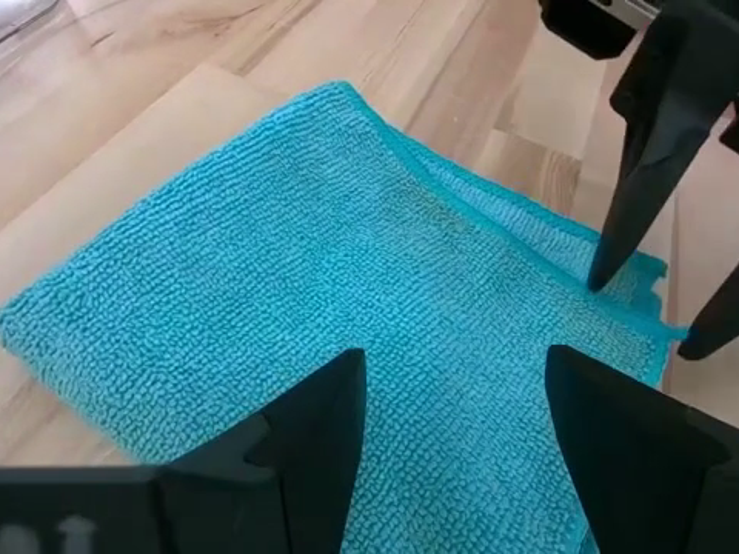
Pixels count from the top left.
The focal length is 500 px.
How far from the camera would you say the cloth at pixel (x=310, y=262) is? 15.9 cm
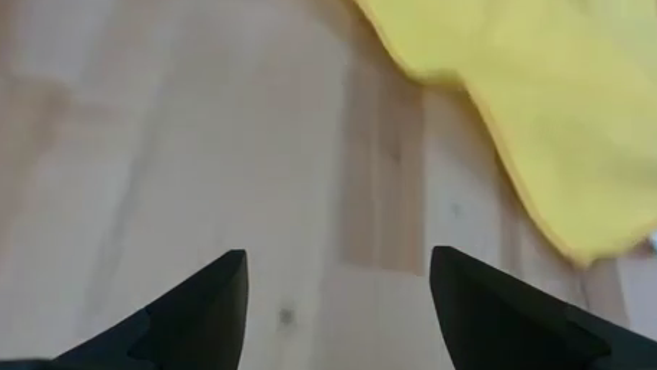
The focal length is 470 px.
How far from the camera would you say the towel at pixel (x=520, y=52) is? 27.1 cm
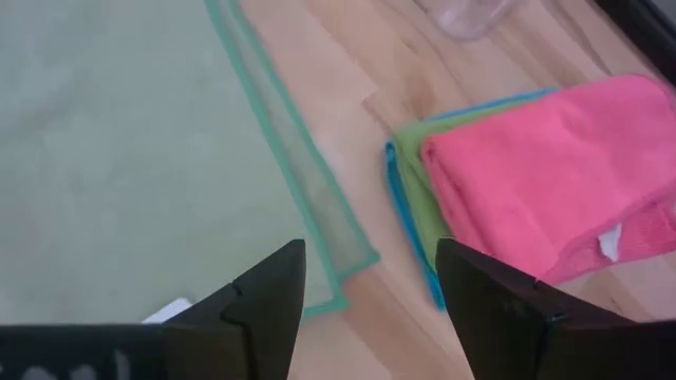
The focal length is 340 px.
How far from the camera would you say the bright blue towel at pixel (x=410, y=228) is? 23.7 cm
